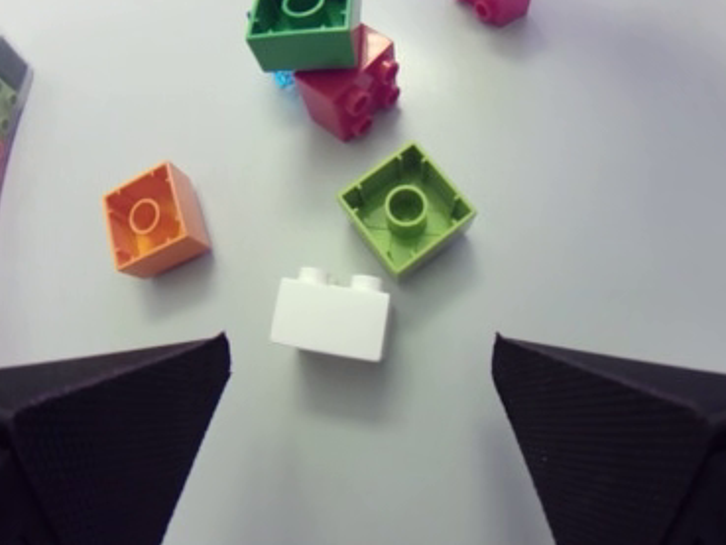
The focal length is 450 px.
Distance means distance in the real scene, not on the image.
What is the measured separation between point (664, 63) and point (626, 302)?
0.116 metres

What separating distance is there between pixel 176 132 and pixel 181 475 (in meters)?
0.144

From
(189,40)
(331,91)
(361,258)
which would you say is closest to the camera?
(331,91)

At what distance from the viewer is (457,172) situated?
158mm

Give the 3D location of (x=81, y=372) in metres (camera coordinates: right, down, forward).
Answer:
(-0.044, 0.017, 0.060)

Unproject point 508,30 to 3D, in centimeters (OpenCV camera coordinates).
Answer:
(6.4, -10.4, 16.6)

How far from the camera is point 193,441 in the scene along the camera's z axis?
0.089m

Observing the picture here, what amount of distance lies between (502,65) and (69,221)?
0.205 m

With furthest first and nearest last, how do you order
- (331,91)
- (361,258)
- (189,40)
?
(189,40) → (361,258) → (331,91)

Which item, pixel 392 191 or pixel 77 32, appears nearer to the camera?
pixel 392 191

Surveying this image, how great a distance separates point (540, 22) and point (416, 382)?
0.161m

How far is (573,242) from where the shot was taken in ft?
0.491

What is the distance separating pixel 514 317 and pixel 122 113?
0.192 metres

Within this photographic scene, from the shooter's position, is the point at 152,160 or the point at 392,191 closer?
the point at 392,191

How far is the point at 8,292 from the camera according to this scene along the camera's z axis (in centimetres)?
17.3

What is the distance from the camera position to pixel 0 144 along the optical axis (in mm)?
178

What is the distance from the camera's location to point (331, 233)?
0.523ft

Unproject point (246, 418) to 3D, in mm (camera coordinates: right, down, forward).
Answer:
(-42, 53, 152)

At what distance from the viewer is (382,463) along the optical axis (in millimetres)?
145

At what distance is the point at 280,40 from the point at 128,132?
0.104m

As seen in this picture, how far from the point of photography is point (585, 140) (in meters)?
0.155

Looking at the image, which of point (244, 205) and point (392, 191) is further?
point (244, 205)

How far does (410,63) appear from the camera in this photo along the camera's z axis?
16.8 centimetres
